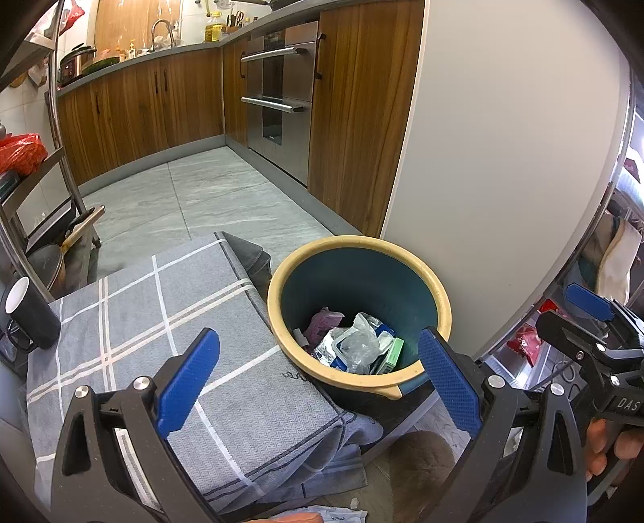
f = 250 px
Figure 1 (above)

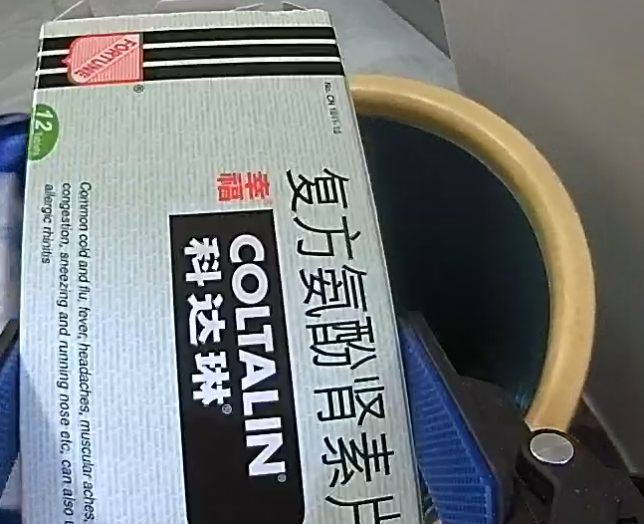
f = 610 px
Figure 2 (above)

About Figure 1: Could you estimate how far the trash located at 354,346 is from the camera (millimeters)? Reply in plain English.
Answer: Around 404 mm.
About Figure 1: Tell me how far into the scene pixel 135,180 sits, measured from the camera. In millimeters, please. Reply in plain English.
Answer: 1166 mm or so.
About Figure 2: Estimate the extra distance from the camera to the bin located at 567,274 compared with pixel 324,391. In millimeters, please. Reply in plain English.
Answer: Approximately 113 mm.
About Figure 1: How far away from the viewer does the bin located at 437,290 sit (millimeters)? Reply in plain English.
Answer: Looks like 346 mm.
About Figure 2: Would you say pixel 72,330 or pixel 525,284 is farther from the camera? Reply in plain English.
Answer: Pixel 525,284 lies farther out.
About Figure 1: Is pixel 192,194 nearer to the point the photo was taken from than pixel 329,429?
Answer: no
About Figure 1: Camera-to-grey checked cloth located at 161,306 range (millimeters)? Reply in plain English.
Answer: I'd say 327 mm.
